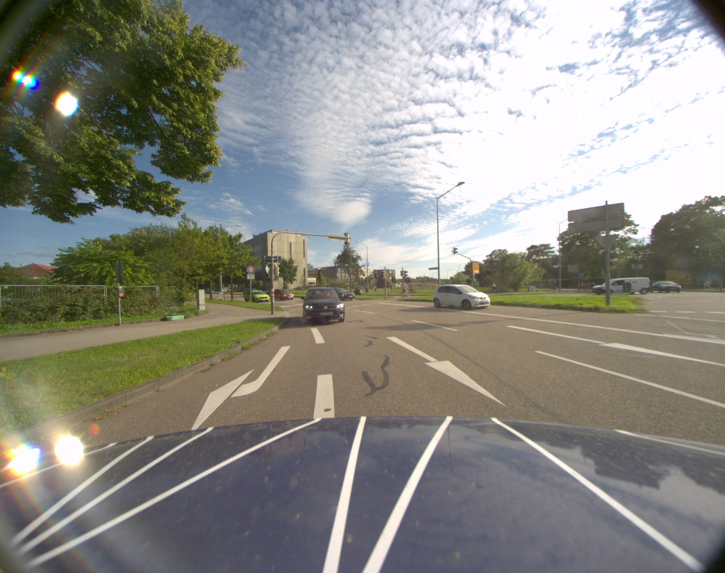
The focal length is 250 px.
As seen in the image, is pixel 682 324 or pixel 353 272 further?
pixel 353 272

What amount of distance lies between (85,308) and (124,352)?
400 inches

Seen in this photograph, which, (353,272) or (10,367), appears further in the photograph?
(353,272)

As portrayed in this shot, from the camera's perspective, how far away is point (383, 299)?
28228mm

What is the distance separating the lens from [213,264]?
83.8 ft

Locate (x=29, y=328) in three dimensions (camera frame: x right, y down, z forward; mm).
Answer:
(-14319, 1670, 10890)

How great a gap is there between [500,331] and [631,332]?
12.0ft

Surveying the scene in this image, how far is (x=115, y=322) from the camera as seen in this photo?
12.5 metres

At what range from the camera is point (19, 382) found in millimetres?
4278

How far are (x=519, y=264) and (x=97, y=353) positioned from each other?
49871 mm

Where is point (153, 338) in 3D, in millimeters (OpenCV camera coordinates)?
(-7345, 1731, 8911)

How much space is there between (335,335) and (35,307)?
14522mm

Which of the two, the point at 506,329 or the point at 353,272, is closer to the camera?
the point at 506,329

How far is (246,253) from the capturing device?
1112 inches

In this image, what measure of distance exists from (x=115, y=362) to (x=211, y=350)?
195 cm

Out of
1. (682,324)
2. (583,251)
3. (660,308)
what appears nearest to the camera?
(682,324)

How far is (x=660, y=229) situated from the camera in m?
49.0

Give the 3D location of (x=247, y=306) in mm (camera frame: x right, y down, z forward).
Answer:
(-10503, 1533, 22985)

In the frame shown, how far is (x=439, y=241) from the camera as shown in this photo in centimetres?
2406

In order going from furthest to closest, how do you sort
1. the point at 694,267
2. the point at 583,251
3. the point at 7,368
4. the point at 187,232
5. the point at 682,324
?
the point at 583,251, the point at 694,267, the point at 187,232, the point at 682,324, the point at 7,368

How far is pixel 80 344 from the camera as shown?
26.0ft

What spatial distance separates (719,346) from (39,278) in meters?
32.3

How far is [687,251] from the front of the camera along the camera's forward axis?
45677 mm
